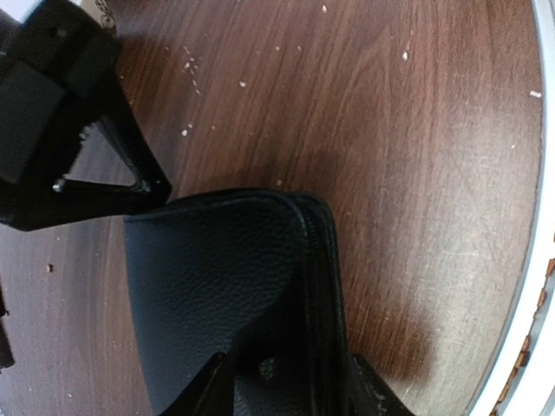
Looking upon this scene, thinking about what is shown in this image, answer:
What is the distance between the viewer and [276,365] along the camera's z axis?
100 millimetres

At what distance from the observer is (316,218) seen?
111 mm

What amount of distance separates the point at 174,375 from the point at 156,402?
0.034 meters

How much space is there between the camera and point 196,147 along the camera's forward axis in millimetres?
155

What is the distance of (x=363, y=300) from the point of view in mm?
119

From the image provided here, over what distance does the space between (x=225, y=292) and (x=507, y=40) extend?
7.15 inches

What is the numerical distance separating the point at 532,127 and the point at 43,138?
0.190 m

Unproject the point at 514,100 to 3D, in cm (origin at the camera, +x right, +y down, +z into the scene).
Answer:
(10.7, -5.4, 9.9)

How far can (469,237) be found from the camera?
105mm

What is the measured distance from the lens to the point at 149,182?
129 millimetres

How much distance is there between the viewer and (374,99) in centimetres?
12.3

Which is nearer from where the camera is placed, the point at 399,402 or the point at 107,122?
the point at 399,402

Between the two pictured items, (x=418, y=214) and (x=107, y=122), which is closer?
(x=107, y=122)

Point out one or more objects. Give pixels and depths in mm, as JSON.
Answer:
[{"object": "case", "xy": [226, 277], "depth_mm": 110}]

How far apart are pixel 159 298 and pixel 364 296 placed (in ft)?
0.308

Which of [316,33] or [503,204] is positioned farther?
[316,33]

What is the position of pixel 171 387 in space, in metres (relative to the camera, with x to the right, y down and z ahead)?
(-0.058, 0.087, 0.123)

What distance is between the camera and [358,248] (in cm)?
12.2
